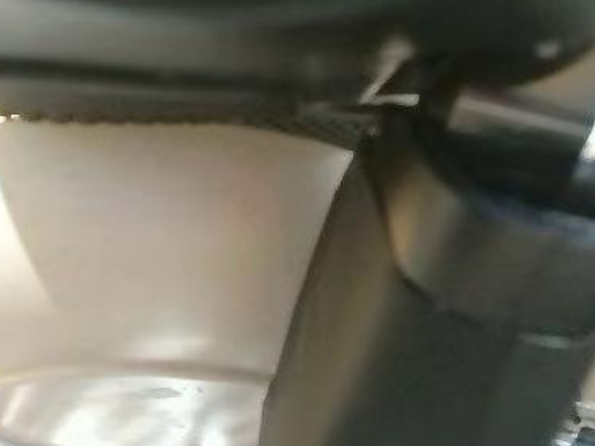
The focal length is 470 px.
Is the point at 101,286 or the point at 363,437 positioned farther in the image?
the point at 101,286

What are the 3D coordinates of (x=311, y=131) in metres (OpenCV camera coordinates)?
(0.002, -0.013, 0.074)

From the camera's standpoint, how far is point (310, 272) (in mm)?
75

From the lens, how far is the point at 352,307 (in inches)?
2.25

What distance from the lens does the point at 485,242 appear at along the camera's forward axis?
0.050m

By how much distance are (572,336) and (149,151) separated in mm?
64

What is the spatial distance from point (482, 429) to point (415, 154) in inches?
1.28

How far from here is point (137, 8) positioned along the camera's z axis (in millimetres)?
49

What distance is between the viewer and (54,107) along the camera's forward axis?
0.069 meters

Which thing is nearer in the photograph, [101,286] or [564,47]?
[564,47]

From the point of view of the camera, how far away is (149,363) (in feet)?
0.288

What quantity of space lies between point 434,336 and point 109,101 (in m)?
0.051

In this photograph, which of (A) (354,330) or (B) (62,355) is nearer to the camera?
(A) (354,330)

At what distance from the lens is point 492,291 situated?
0.170 feet

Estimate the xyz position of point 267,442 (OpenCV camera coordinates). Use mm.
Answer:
(-5, 36, 74)

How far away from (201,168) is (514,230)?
48 mm

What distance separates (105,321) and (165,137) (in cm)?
3.6

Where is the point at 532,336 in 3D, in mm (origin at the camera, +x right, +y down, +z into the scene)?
(25, 12, 53)

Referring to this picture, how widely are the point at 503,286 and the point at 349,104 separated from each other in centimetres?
2.8

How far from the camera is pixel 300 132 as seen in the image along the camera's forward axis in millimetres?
74

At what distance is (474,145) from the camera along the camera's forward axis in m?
0.055
